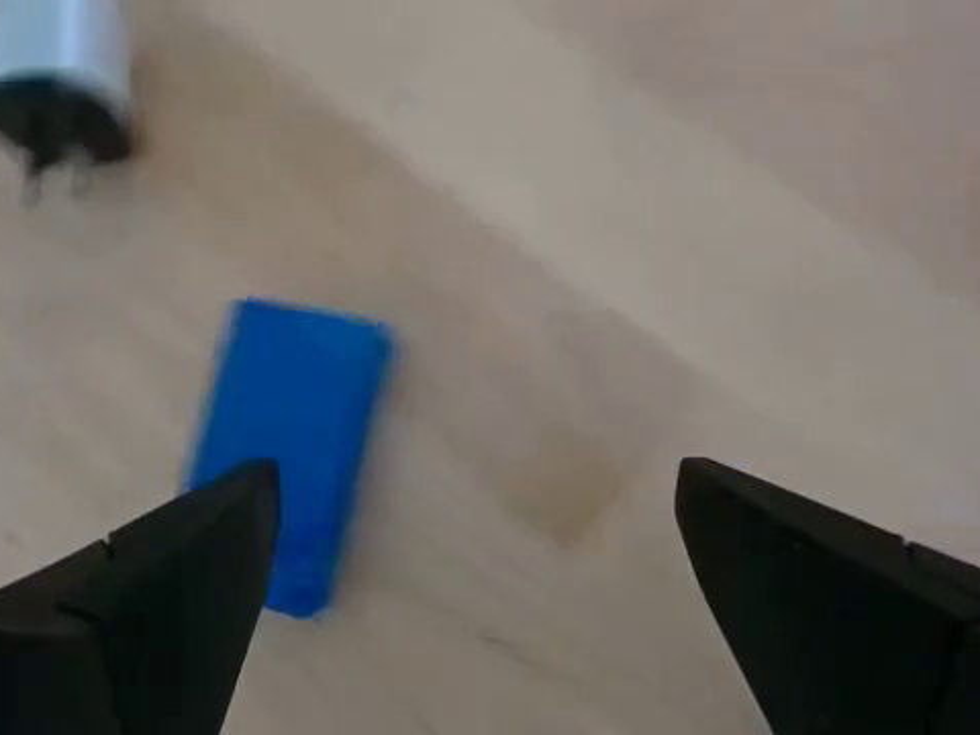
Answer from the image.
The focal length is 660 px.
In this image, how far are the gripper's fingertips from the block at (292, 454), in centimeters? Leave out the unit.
4.7
